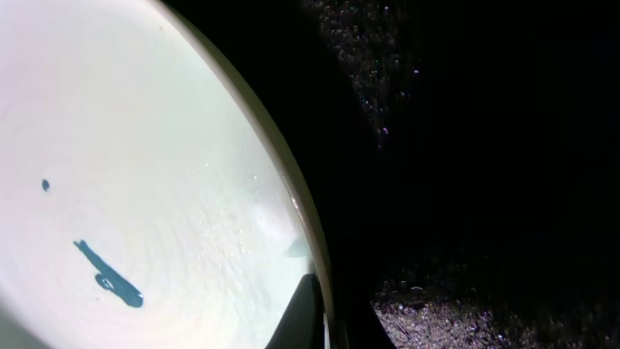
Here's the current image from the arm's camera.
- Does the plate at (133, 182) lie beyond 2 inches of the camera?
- Yes.
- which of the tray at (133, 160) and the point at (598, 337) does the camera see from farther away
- The tray at (133, 160).
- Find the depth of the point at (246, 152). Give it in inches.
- 3.6 inches.
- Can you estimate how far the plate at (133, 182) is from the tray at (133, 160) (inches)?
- 0.3 inches.
